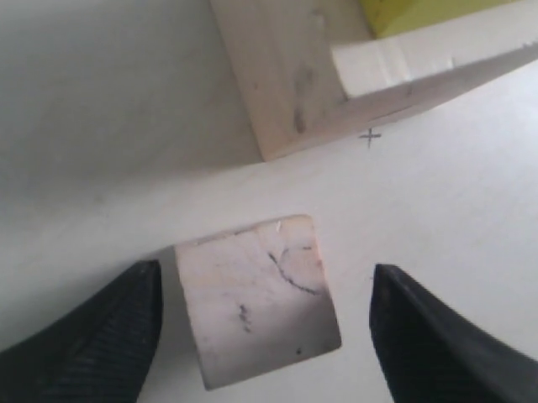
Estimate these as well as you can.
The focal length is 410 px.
The left/right displacement of the smallest bare wood cube located at [251, 297] relative to the tool tip is 6 mm to the left.
